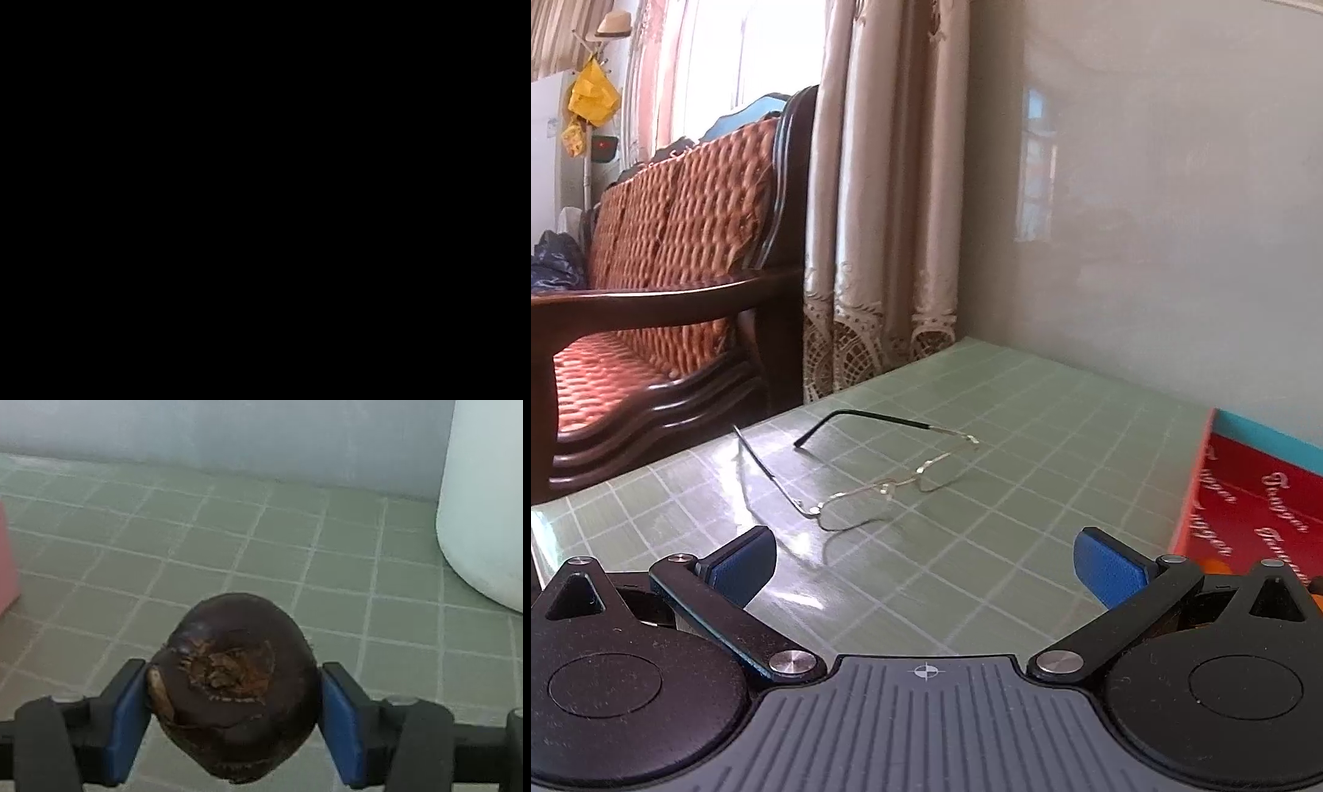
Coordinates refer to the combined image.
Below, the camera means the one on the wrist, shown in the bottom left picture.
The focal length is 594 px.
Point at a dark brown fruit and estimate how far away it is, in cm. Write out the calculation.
Position in the image: (237, 688)
Edge pixels: (177, 746), (298, 625)
Span in the image = √((298 - 177)² + (746 - 625)²) = 171 px
True span ≈ 3.4 cm
Depth = focal length · true span / span in the image = 594 · 3.4 / 171 = 11.8 cm
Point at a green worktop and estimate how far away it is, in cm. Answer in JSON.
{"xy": [249, 536], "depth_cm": 35.9}
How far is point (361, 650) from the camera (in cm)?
27.4
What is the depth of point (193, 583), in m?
0.32
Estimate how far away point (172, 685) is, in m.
0.11
